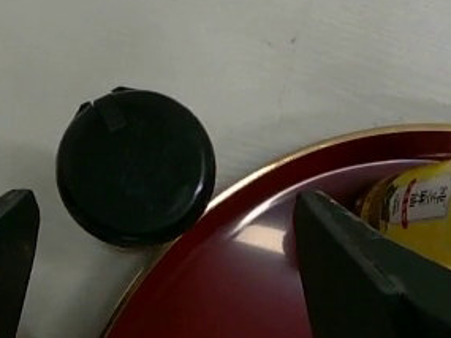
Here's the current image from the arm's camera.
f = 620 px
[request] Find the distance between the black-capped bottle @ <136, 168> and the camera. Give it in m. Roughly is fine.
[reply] Approx. 0.16 m.
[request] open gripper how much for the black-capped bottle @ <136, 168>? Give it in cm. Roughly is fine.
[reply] Approx. 4 cm.
